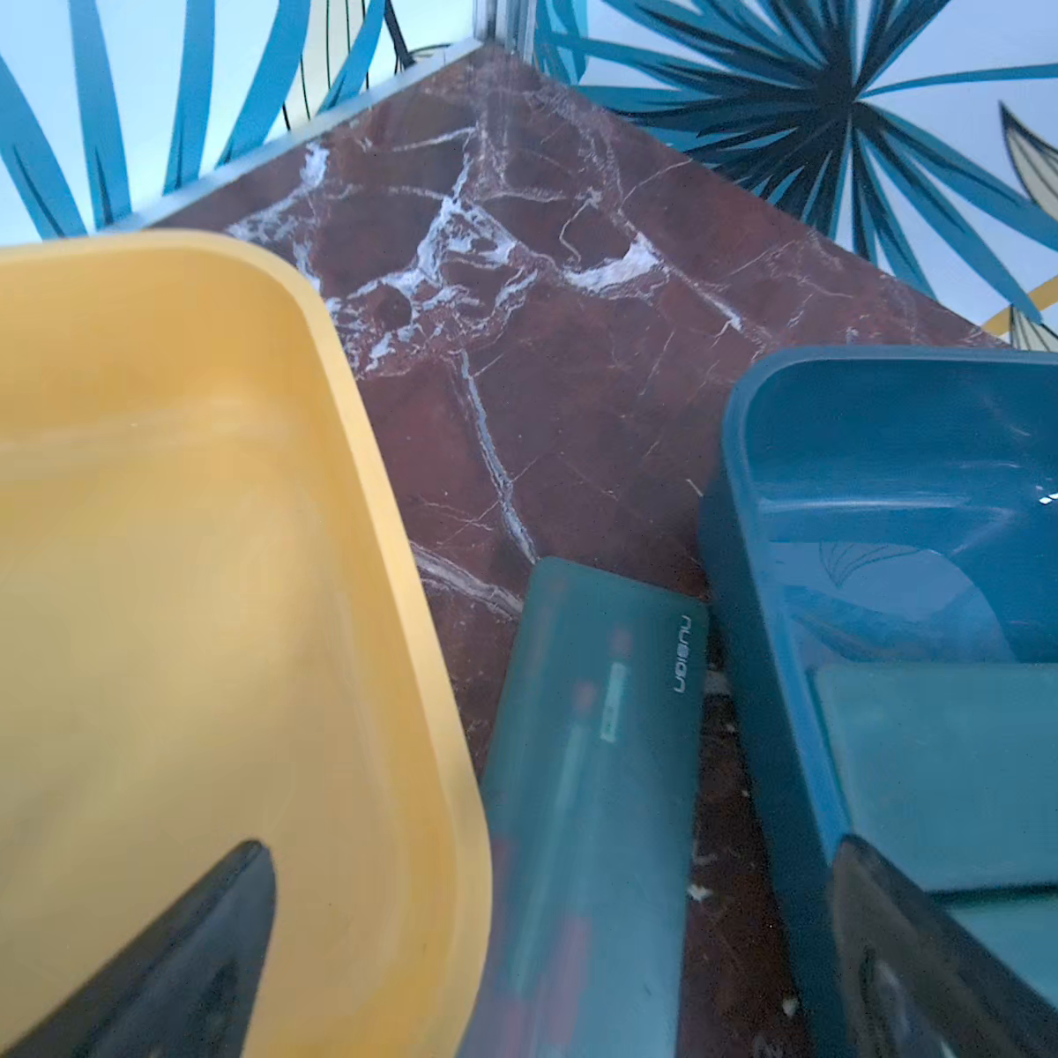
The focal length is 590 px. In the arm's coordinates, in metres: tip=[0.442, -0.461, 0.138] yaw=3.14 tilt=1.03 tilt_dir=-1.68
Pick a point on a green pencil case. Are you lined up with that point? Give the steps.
Green pencil case: pixel (583, 779)
Spot straight below the gripper: (496, 884)
Offset right in the picture ≈ 0.027 m
Offset up in the picture ≈ 0.027 m
Picture right, in the arm's axes = (cos(yaw), sin(yaw)) = (cos(3.14), sin(3.14)) = (-1.000, 0.002)
Picture up, in the arm's axes = (-sin(yaw), cos(yaw)) = (-0.002, -1.000)
Move = offset right * picture right + offset up * picture up = 0.027 * (-1.000, 0.002) + 0.027 * (-0.002, -1.000) = (-0.027, -0.027) m
Goal = tip + move = (0.442, -0.461) + (-0.027, -0.027) = (0.415, -0.488) m
Length of the move = sqrt((-0.027)^2 + (-0.027)^2) = 0.038 m
Lined up (within 0.02 m)? 0.038 >= 0.02, so no
